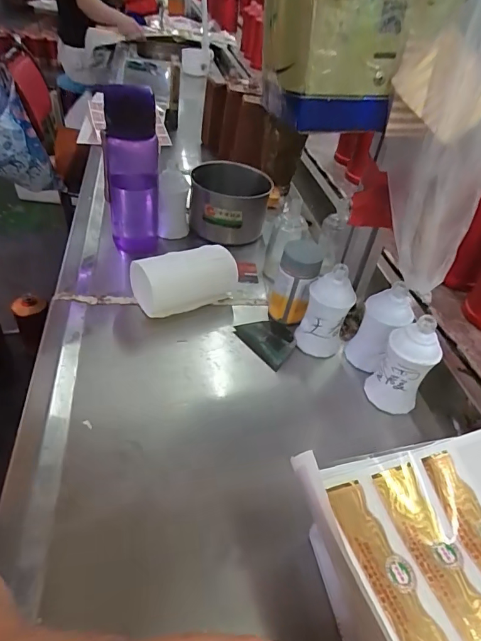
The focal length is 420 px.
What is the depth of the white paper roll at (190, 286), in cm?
58.0
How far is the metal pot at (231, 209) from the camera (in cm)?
71.4
